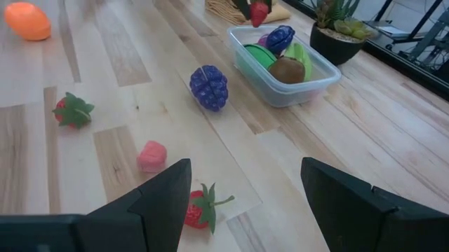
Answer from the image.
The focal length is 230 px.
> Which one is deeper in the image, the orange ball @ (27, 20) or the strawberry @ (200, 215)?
the orange ball
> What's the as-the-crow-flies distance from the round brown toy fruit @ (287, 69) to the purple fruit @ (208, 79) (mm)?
106 mm
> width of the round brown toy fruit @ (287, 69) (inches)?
1.8 in
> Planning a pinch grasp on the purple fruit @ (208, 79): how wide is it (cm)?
5.7 cm
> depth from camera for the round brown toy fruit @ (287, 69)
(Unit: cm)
29.9 cm
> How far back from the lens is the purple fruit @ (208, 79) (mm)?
289 mm
